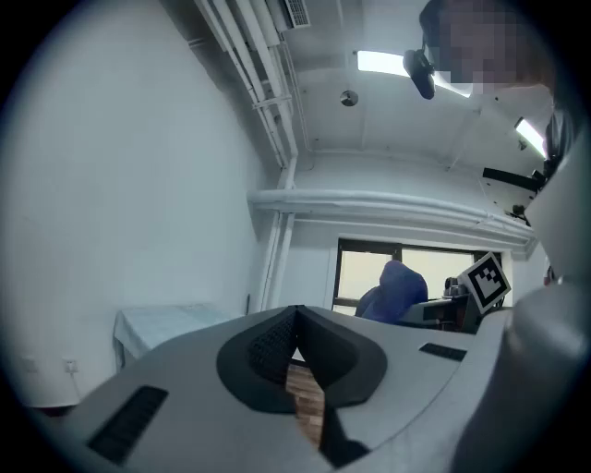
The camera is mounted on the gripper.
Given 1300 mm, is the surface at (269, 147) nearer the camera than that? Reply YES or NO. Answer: NO
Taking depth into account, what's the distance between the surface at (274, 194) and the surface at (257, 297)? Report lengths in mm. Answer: Around 1262 mm
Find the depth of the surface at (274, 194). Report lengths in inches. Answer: Around 60.7 in
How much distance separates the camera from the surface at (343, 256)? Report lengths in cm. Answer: Around 199.7 cm
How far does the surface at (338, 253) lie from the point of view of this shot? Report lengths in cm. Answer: Around 191.5 cm
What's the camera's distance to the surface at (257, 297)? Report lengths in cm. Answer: Around 160.8 cm
